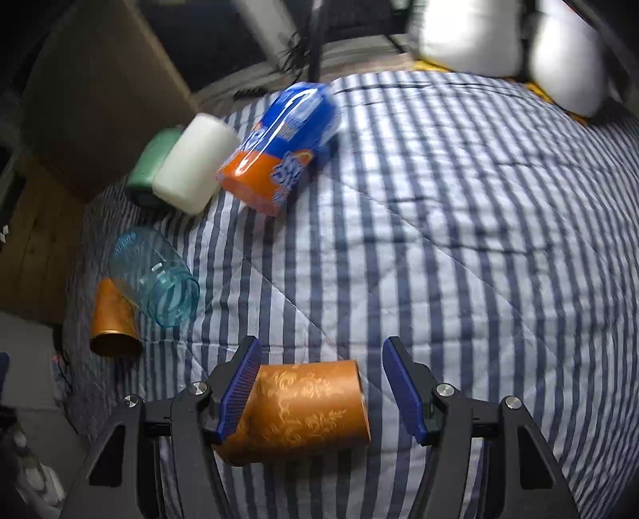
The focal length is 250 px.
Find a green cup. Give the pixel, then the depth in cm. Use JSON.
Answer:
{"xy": [153, 165], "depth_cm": 23.2}

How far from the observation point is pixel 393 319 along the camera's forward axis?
0.16 metres

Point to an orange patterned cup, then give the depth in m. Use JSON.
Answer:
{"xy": [297, 411], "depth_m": 0.105}

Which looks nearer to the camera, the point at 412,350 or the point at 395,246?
the point at 412,350

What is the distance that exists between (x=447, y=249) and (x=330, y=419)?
13.8 centimetres

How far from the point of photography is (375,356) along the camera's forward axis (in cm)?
16.1

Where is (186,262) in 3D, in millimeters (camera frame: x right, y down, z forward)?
(-146, -16, 240)

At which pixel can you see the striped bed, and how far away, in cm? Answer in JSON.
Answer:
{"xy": [459, 248], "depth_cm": 16.1}

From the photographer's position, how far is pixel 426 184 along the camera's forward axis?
0.593 feet

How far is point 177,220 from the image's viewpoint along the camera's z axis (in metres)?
0.26

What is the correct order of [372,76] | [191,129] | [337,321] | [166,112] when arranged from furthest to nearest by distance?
[166,112] > [372,76] > [191,129] > [337,321]

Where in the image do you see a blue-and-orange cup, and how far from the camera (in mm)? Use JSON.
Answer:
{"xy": [279, 151], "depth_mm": 171}

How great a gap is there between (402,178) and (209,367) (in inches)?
9.38

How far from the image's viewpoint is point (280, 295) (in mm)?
194

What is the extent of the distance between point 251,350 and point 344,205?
141mm

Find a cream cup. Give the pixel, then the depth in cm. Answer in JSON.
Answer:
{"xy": [193, 170], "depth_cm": 20.7}

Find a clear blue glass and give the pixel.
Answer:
(156, 279)

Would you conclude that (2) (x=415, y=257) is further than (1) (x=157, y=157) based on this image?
No

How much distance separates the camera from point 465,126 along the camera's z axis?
0.603 feet

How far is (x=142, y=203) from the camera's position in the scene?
260 mm

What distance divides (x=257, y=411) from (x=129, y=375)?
258 mm

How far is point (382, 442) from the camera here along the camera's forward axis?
142 millimetres

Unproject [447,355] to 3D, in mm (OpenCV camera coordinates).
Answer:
(86, 54, 146)
